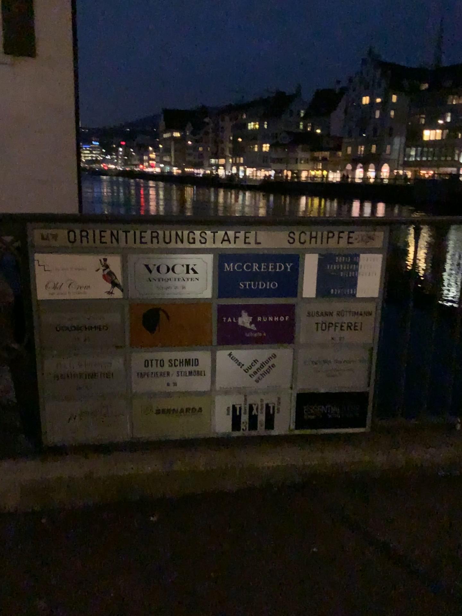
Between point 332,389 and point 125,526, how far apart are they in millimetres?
1012

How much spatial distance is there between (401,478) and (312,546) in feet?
1.95

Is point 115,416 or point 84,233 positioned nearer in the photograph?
point 84,233

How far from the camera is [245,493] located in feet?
6.98

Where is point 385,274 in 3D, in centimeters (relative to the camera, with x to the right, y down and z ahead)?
(65, -11, 212)

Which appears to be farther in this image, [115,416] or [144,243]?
[115,416]

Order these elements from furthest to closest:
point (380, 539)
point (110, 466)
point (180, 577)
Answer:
1. point (110, 466)
2. point (380, 539)
3. point (180, 577)

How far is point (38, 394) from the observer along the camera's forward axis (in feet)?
6.78

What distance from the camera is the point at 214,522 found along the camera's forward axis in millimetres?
1964

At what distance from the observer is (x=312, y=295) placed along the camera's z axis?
2098mm

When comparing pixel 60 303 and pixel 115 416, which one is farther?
pixel 115 416

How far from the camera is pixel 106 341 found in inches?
80.7

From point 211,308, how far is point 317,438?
0.77 metres

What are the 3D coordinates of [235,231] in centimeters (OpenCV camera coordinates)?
(2, -28, 203)

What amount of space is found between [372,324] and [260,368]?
520 millimetres

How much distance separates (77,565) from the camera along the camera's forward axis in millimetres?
1771

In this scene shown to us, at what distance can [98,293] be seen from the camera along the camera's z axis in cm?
199

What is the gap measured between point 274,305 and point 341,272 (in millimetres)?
308

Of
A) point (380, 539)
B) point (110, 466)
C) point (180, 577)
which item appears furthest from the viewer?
point (110, 466)

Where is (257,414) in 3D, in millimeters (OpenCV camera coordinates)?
(119, 491, 2221)

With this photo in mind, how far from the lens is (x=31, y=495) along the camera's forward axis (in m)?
2.06

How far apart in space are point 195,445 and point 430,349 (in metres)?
1.13

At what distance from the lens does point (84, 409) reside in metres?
2.10
